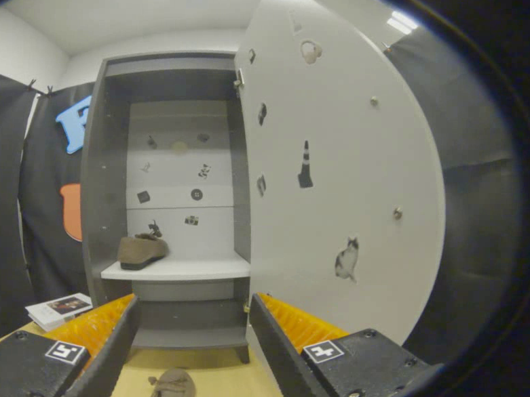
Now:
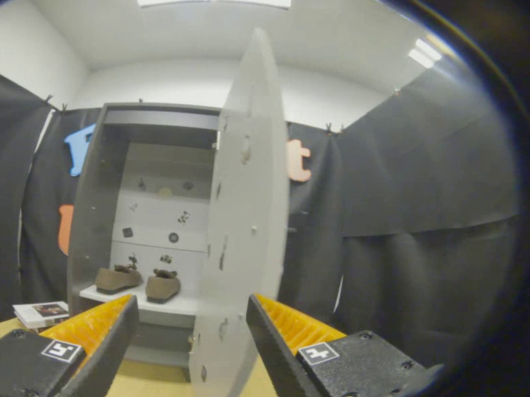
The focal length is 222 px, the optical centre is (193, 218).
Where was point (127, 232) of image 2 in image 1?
[143, 197]
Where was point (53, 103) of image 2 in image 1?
[37, 87]
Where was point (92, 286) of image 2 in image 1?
[115, 264]
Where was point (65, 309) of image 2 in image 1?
[85, 301]
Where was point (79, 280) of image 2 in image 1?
[99, 258]
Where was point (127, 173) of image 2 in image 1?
[133, 134]
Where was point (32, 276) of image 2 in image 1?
[42, 271]
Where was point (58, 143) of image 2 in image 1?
[49, 124]
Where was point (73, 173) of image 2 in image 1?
[70, 150]
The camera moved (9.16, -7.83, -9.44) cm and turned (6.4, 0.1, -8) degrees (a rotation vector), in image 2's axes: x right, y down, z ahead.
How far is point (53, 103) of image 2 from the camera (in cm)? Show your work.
Same point in image 1: (37, 87)
Lens distortion: too large to triangulate
Depth ≈ 116.3 cm
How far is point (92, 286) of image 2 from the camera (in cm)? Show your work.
Same point in image 1: (115, 264)
Lens distortion: too large to triangulate
Depth ≈ 60.7 cm
